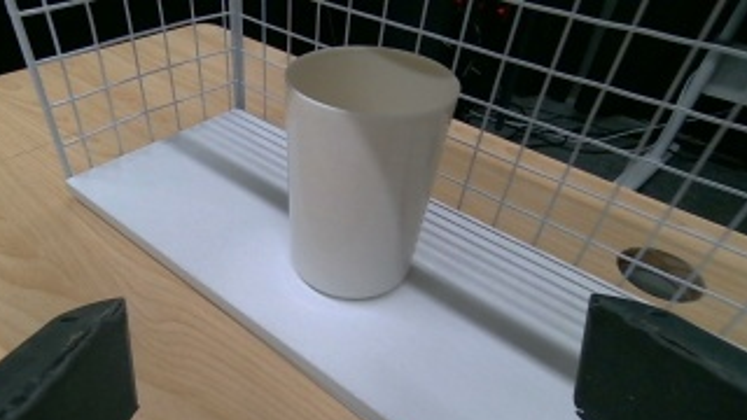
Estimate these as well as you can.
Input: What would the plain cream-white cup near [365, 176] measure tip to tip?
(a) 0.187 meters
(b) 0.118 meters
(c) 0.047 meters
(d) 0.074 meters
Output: b
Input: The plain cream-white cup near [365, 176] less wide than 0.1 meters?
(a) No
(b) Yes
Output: b
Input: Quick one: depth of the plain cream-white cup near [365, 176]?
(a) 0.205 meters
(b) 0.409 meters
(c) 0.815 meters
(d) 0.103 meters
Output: a
